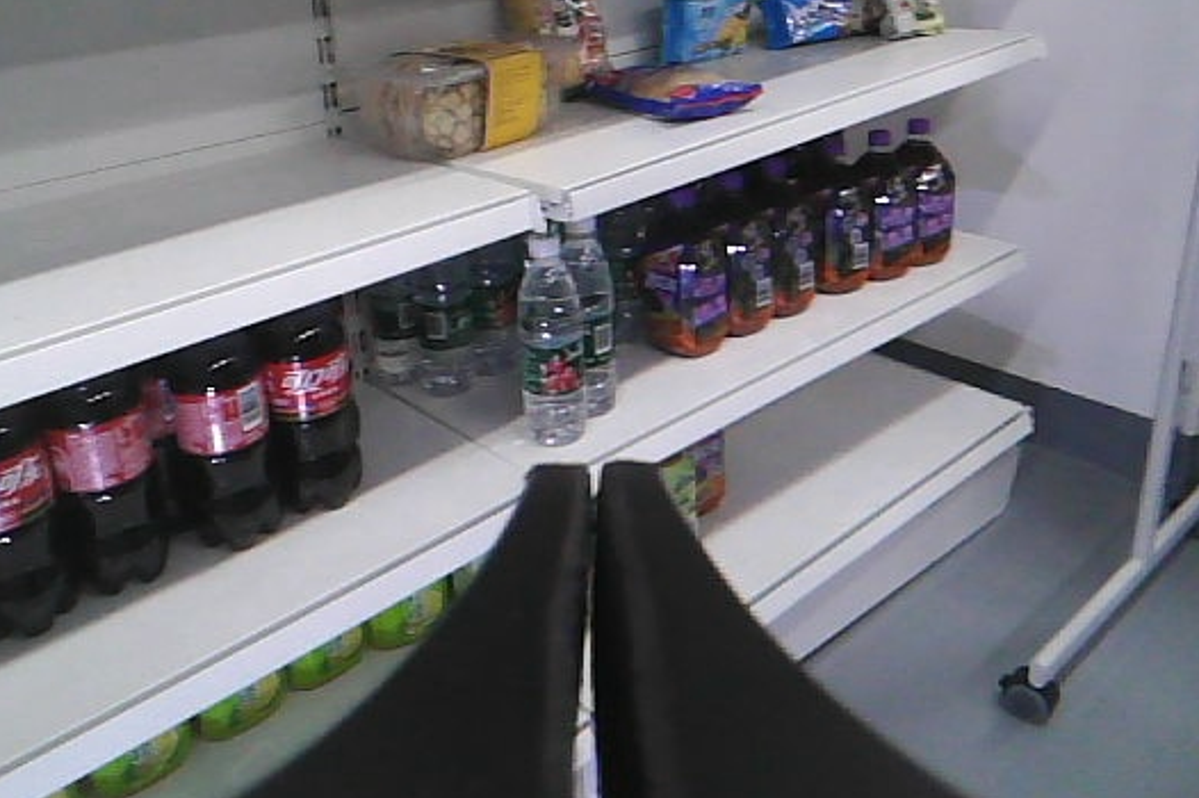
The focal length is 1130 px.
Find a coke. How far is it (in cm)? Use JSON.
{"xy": [315, 468], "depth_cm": 104.9}
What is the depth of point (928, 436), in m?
1.649
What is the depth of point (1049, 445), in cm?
192.7
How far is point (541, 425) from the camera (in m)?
1.162
